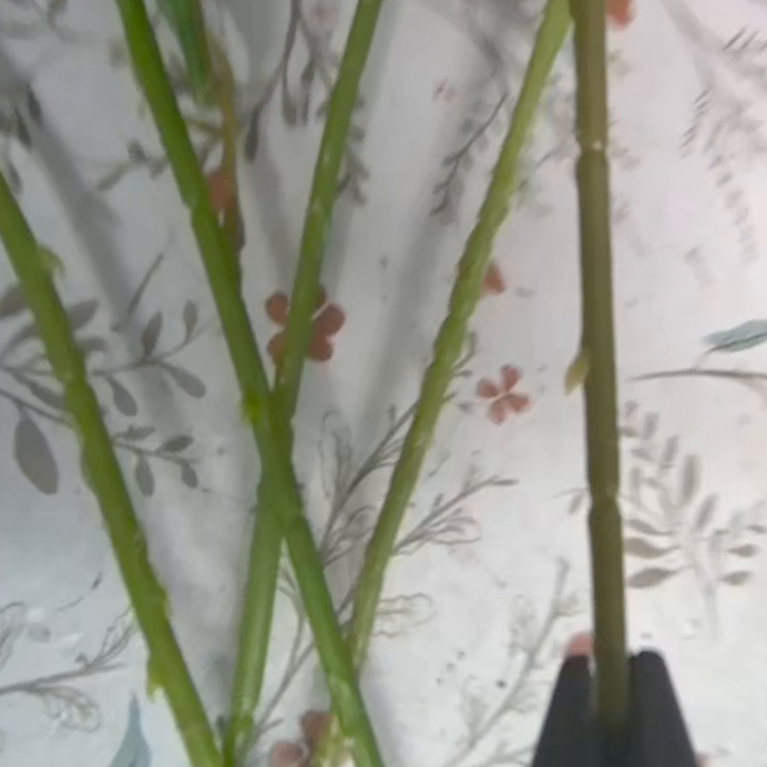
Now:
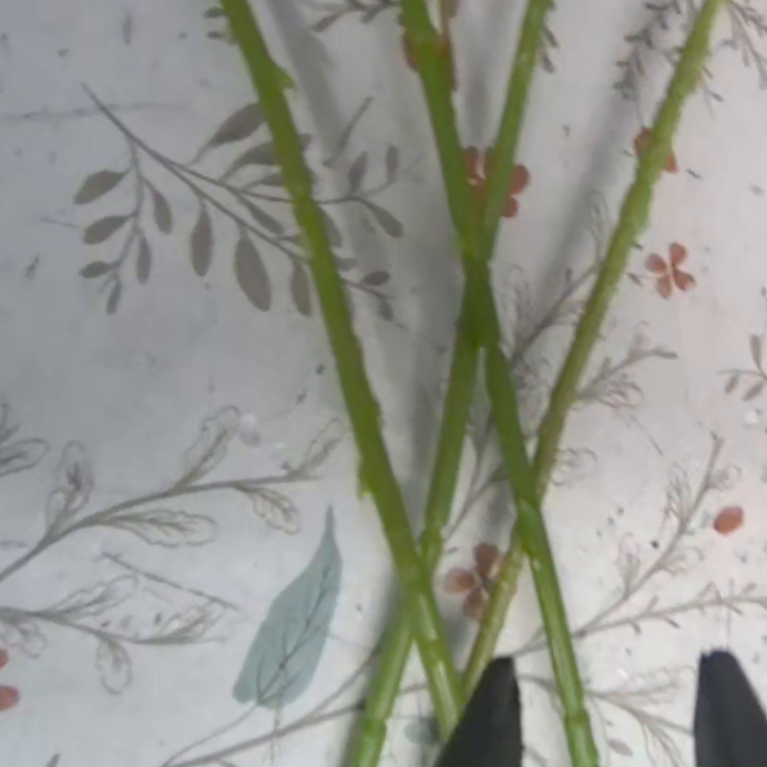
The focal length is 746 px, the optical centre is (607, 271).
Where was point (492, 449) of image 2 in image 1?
[306, 612]
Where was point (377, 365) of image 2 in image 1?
[182, 534]
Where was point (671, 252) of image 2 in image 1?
[502, 375]
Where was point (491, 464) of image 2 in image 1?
[310, 628]
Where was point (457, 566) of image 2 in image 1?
[282, 740]
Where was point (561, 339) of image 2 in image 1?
[383, 482]
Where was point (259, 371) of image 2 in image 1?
[47, 560]
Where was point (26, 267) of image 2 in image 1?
out of view
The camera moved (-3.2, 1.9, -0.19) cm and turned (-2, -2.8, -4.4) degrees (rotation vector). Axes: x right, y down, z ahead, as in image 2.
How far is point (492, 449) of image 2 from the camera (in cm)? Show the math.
In image 1: (306, 612)
Lens distortion: small, but non-square pixels can throw off triangulation
Estimated depth ≈ 15.8 cm
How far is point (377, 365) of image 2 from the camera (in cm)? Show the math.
In image 1: (182, 534)
Lens distortion: small, but non-square pixels can throw off triangulation
Estimated depth ≈ 15.3 cm
